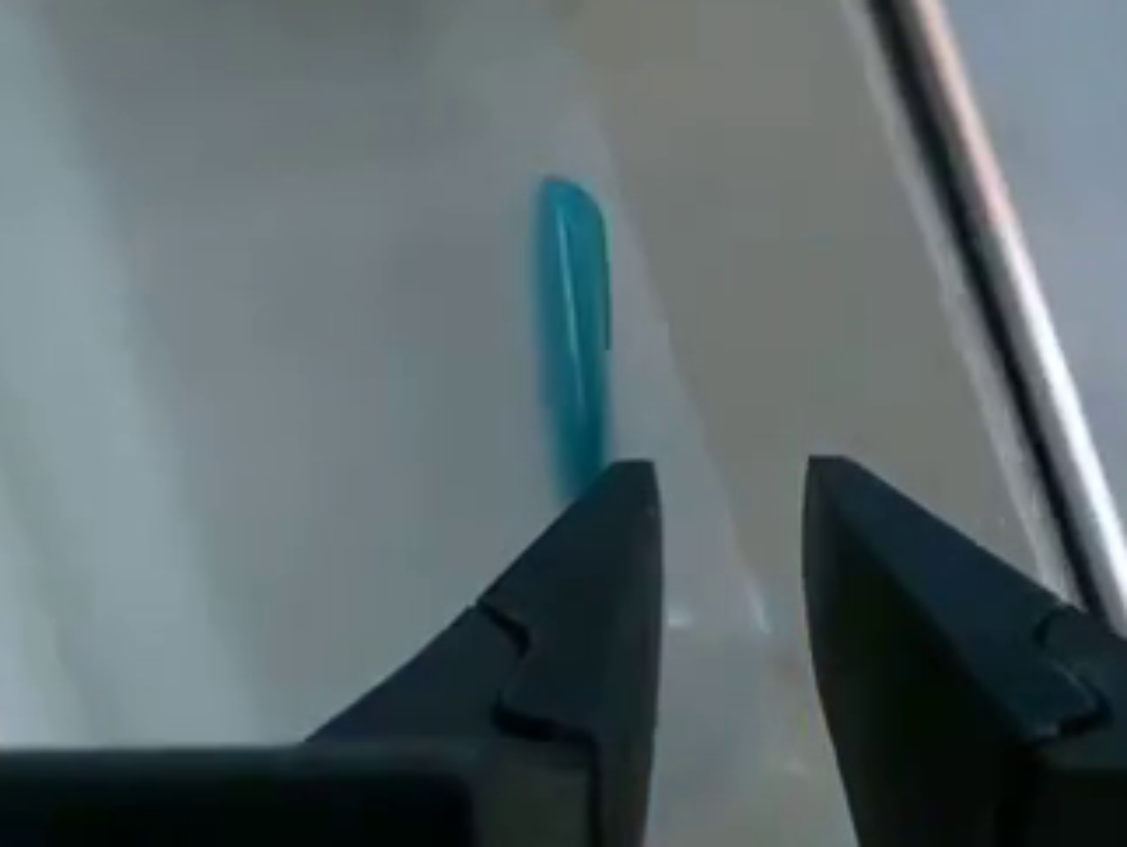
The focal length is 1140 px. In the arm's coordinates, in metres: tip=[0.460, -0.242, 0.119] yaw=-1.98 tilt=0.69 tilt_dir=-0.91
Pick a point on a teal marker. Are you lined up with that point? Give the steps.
Teal marker: pixel (568, 362)
Going straight down, the gripper lands at: (460, 540)
Error right in the image ≈ 0.019 m
Error up in the image ≈ 0.034 m
Image right, in the arm's axes = (cos(yaw), sin(yaw)) = (cos(-1.98), sin(-1.98)) = (-0.398, -0.917)
Image up, in the arm's axes = (-sin(yaw), cos(yaw)) = (0.917, -0.398)
Move = error right × image right + error up × image up = 0.019 × (-0.398, -0.917) + 0.034 × (0.917, -0.398) = (0.024, -0.031) m
New position = tip + move = (0.460, -0.242) + (0.024, -0.031) = (0.484, -0.273) m
Length of the move = √(0.024² + (-0.031)²) = 0.039 m
Lined up (within 0.02 m)? 0.039 ≥ 0.02, so no
